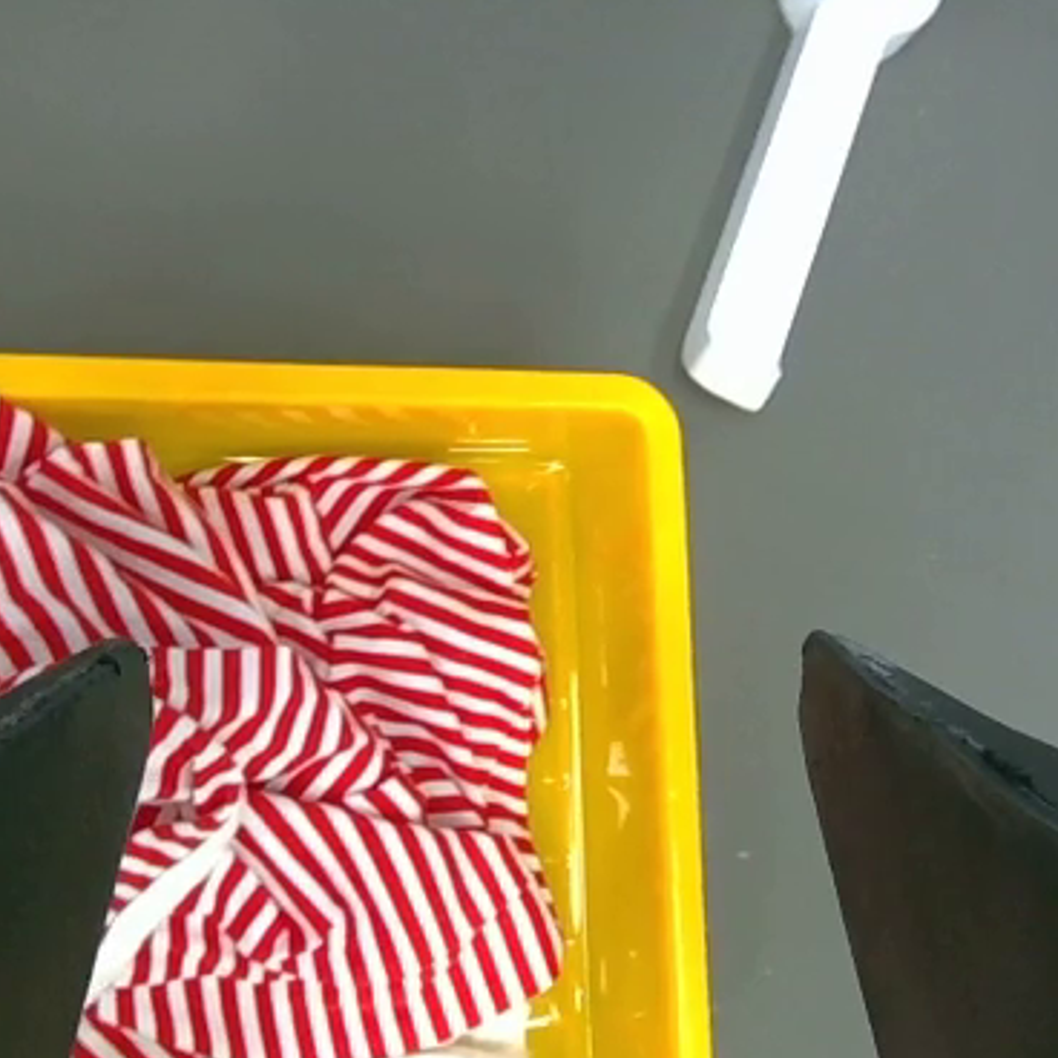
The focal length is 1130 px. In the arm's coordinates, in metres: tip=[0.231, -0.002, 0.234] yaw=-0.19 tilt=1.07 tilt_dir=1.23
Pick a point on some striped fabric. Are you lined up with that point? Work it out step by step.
Striped fabric: at (329, 613)
Spot straight below the gripper: (332, 691)
Gap right in the image ≈ 0.004 m
Gap up in the image ≈ 0.024 m
Image right, in the arm's axes = (cos(yaw), sin(yaw)) = (cos(-0.19), sin(-0.19)) = (0.982, -0.189)
Image up, in the arm's axes = (-sin(yaw), cos(yaw)) = (0.189, 0.982)
Move = gap right · image right + gap up · image up = 0.004 · (0.982, -0.189) + 0.024 · (0.189, 0.982) = (0.008, 0.023) m
Goal = tip + move = (0.231, -0.002) + (0.008, 0.023) = (0.239, 0.021) m
Length of the move = √(0.008² + 0.023²) = 0.024 m
Lined up (within 0.02 m)? 0.024 ≥ 0.02, so no
